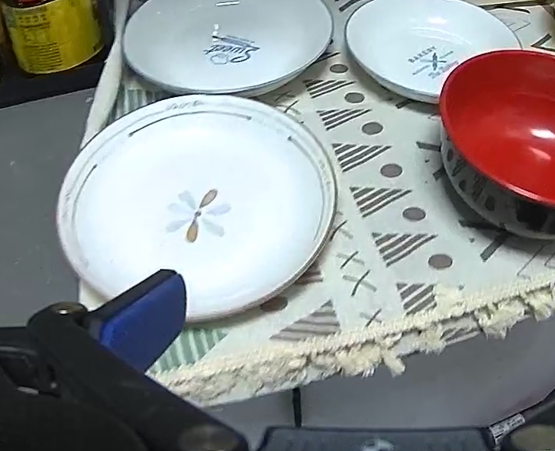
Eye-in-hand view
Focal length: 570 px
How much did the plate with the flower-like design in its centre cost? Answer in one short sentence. I can't tell its price from the photo.
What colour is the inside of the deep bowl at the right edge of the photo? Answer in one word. Red
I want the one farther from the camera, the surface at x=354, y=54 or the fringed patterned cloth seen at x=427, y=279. The surface at x=354, y=54.
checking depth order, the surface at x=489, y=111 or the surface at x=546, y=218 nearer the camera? The surface at x=546, y=218.
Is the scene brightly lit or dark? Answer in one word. Bright
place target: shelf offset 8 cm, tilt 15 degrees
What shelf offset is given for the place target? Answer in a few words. 8 cm
